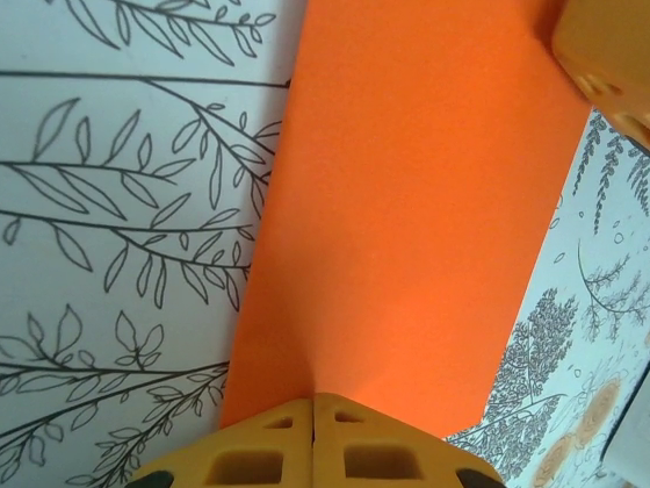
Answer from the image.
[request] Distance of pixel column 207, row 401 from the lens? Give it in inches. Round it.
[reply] 3 in.
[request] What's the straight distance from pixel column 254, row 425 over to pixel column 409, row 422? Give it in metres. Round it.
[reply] 0.05 m.
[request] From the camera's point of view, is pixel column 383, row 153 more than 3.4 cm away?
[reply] Yep.
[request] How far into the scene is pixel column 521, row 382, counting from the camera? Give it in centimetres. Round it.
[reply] 16 cm.
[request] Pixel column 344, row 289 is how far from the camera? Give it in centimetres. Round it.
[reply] 9 cm.
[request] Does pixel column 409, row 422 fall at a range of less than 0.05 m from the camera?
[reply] Nope.
